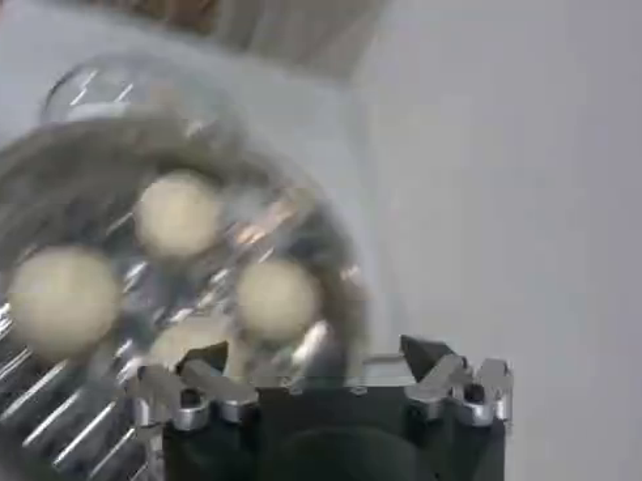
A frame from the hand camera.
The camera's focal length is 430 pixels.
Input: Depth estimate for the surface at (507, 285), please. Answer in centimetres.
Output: It's roughly 46.2 centimetres from the lens.
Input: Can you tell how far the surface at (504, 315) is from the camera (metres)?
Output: Roughly 0.462 metres.
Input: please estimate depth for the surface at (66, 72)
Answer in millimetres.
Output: The surface at (66, 72) sits about 625 millimetres away.
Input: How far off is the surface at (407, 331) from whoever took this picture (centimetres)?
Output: Looks like 61.0 centimetres.
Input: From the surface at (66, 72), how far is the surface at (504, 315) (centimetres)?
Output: Just about 69.1 centimetres.
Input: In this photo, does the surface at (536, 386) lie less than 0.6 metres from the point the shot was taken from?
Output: yep
